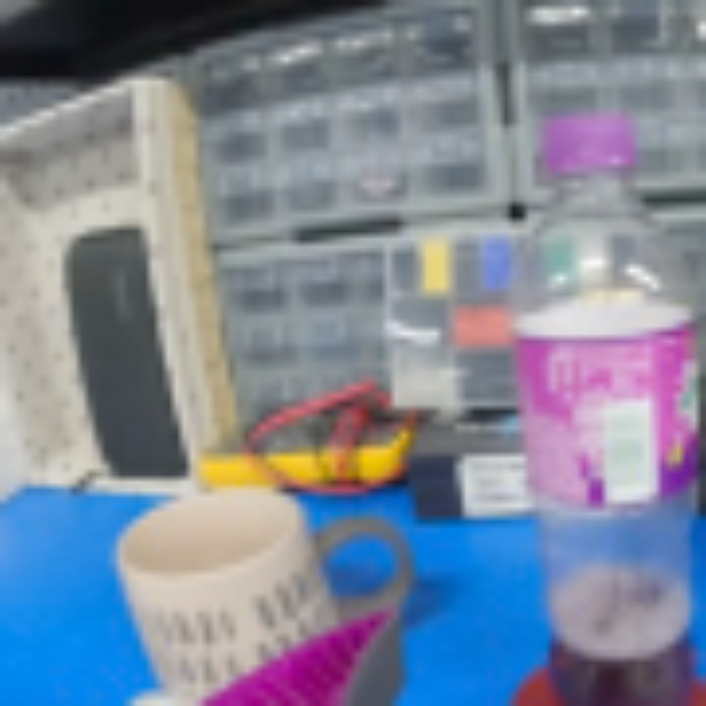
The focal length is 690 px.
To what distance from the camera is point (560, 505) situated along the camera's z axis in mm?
209

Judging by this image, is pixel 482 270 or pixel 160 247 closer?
pixel 482 270

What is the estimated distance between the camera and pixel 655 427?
0.190 meters

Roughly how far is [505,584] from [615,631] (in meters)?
0.162

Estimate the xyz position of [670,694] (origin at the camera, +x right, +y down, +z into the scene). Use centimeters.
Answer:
(11.4, 13.4, 22.0)

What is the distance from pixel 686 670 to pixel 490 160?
1.321ft

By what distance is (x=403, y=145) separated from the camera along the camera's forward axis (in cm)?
53.8

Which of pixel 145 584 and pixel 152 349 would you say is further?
pixel 152 349

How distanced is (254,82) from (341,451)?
0.320 meters

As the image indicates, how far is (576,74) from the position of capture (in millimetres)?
478

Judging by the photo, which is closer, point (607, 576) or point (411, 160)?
point (607, 576)

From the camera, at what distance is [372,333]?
59.0 centimetres

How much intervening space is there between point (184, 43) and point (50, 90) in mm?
237

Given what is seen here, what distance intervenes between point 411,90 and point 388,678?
0.475m

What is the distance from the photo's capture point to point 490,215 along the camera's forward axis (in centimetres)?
52.7

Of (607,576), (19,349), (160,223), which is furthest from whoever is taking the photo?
(19,349)

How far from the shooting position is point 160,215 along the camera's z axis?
0.531 metres

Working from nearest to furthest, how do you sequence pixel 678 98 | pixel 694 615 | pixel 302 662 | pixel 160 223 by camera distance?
pixel 302 662 < pixel 694 615 < pixel 678 98 < pixel 160 223

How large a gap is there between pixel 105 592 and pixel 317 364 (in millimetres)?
277

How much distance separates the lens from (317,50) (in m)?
0.542

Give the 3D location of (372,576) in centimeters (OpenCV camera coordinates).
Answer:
(0.7, 13.6, 40.7)

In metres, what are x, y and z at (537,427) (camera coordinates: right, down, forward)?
(0.057, 0.024, 0.210)

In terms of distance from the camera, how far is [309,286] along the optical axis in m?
0.597
